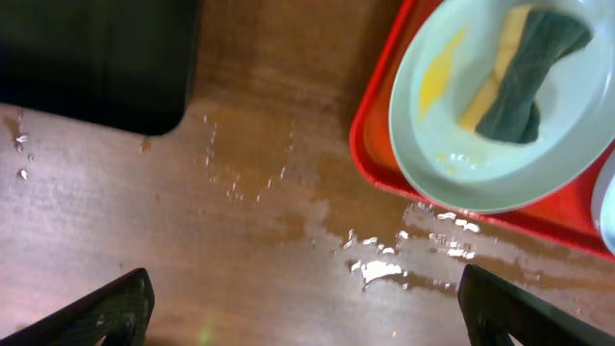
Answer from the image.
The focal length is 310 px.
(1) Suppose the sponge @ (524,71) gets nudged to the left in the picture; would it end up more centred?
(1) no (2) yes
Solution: 2
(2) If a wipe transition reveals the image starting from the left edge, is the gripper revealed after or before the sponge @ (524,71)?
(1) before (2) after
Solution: 1
